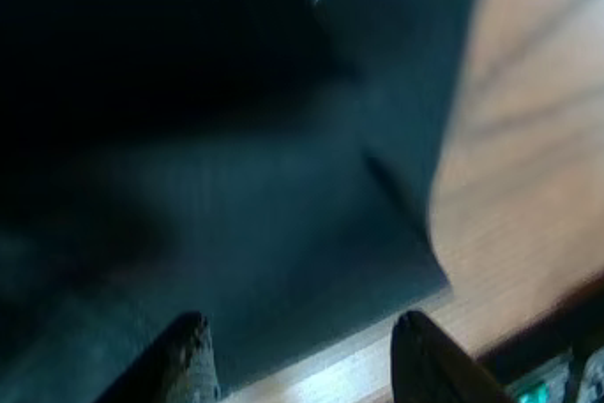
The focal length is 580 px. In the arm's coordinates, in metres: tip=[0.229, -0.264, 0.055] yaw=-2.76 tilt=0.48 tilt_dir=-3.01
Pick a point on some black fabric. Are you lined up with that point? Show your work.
Black fabric: at (99, 29)
Going straight down, the gripper lands at: (178, 138)
Gap right in the picture ≈ -0.014 m
Gap up in the picture ≈ 0.032 m
Picture right, in the arm's axes = (cos(yaw), sin(yaw)) = (cos(-2.76), sin(-2.76)) = (-0.928, -0.372)
Picture up, in the arm's axes = (-sin(yaw), cos(yaw)) = (0.372, -0.928)
Move = gap right × picture right + gap up × picture up = -0.014 × (-0.928, -0.372) + 0.032 × (0.372, -0.928) = (0.025, -0.024) m
New position = tip + move = (0.229, -0.264) + (0.025, -0.024) = (0.254, -0.288) m
Length of the move = √(0.025² + (-0.024)²) = 0.035 m
Lined up (within 0.02 m)? 0.035 ≥ 0.02, so no
